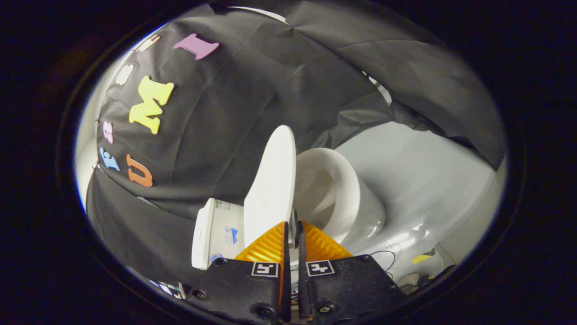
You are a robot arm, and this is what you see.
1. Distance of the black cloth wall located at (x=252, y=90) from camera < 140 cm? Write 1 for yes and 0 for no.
1
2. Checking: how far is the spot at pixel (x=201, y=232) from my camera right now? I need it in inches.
16.5 in or so.
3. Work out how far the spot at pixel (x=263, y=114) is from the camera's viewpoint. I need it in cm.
The depth is 83.7 cm.
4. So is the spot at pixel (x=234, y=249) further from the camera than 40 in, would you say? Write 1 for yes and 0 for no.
0
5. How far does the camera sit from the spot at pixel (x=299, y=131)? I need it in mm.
About 987 mm from the camera.
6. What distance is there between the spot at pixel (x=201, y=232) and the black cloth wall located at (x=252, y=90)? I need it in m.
It comes to 0.851 m.
